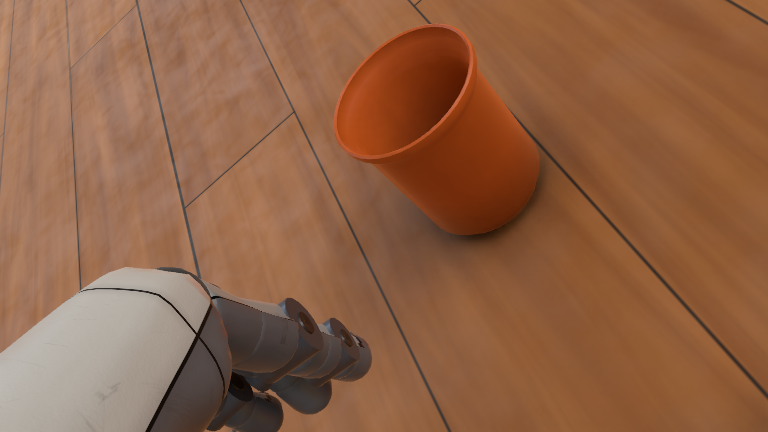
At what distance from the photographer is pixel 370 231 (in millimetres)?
481

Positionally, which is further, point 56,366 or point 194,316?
point 194,316

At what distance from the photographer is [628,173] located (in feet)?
1.28

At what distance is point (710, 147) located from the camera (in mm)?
369

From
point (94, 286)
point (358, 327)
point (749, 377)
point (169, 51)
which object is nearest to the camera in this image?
point (94, 286)

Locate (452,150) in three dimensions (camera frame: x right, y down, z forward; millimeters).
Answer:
(34, -33, 364)

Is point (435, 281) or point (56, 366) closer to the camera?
point (56, 366)

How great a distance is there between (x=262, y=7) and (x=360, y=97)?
14.73 inches

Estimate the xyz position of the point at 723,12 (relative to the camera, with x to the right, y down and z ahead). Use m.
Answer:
(0.190, -0.114, 0.406)

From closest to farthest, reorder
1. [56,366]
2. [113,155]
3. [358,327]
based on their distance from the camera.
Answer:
[56,366], [358,327], [113,155]

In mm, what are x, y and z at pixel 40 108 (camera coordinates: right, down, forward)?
(-454, -142, 959)

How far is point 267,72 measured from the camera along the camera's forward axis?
26.14 inches

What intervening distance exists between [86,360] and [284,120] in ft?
1.70

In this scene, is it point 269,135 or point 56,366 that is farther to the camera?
point 269,135

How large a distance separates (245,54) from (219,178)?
152 millimetres

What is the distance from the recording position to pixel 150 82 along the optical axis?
2.626 ft

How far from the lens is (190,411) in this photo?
0.372 feet

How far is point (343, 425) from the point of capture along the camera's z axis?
1.357ft

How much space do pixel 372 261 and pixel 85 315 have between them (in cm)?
35.4

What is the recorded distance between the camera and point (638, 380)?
13.03 inches

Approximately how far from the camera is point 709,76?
1.281 feet

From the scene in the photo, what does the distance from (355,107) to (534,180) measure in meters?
0.11

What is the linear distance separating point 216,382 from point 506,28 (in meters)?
0.43
